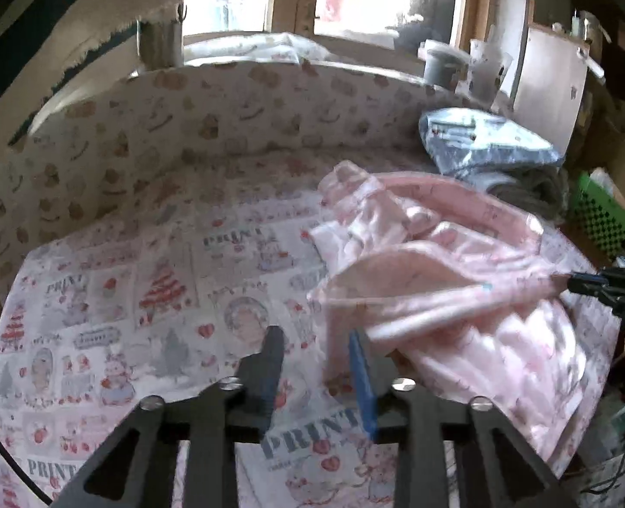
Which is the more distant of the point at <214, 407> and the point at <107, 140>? The point at <107, 140> is farther.
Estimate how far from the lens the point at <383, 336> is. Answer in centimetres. I'd say 12.6 cm.
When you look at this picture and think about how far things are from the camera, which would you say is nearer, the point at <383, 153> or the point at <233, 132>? That's the point at <233, 132>.
